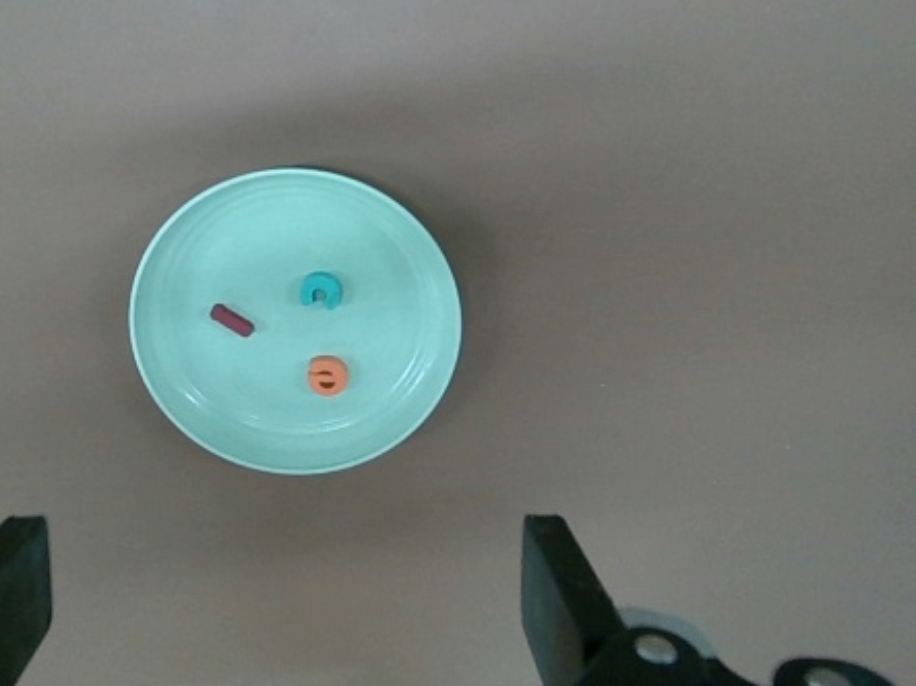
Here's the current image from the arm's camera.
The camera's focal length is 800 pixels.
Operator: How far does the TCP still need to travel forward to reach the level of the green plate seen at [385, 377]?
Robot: Along the tool axis, the green plate seen at [385, 377] sits beyond the tool tip by 33.6 cm.
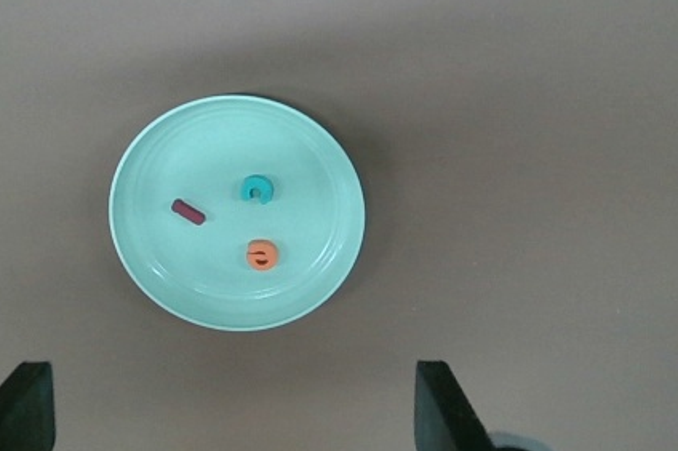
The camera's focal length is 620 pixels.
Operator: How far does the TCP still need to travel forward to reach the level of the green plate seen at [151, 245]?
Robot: Along the tool axis, the green plate seen at [151, 245] sits beyond the tool tip by 33.6 cm.
